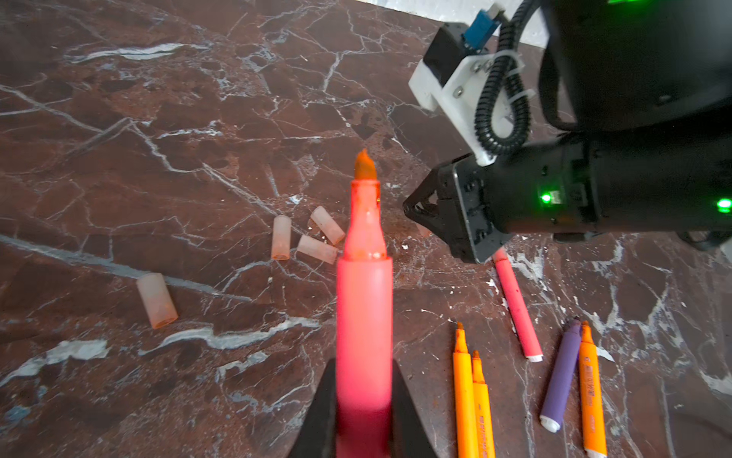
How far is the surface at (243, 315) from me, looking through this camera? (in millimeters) 209 millimeters
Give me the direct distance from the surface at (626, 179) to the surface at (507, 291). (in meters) 0.192 meters
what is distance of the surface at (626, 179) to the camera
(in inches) 4.6 inches
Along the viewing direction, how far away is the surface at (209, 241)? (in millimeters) 224 millimeters
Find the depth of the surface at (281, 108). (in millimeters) 303 millimeters
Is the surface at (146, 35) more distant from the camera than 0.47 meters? no
